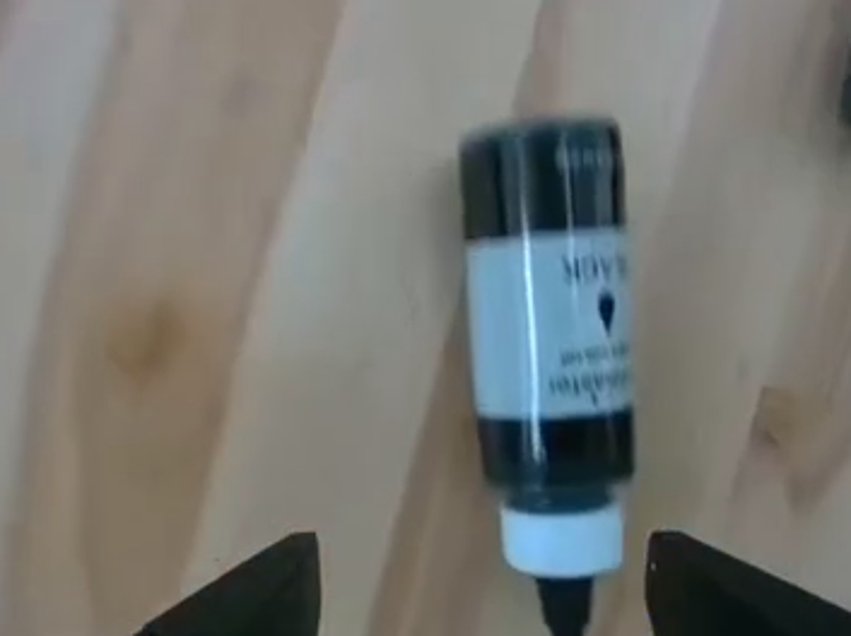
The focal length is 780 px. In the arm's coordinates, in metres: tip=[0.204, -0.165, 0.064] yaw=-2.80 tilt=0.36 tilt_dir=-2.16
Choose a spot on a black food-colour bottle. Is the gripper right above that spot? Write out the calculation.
Black food-colour bottle: at (548, 275)
Where the gripper would land: (364, 461)
Offset right in the image ≈ 0.032 m
Offset up in the image ≈ 0.042 m
Image right, in the arm's axes = (cos(yaw), sin(yaw)) = (cos(-2.80), sin(-2.80)) = (-0.942, -0.335)
Image up, in the arm's axes = (-sin(yaw), cos(yaw)) = (0.335, -0.942)
Move = offset right * image right + offset up * image up = 0.032 * (-0.942, -0.335) + 0.042 * (0.335, -0.942) = (-0.016, -0.050) m
New position = tip + move = (0.204, -0.165) + (-0.016, -0.050) = (0.188, -0.215) m
Distance to move = sqrt((-0.016)^2 + (-0.050)^2) = 0.052 m
Lined up (within 0.02 m)? 0.052 >= 0.02, so no
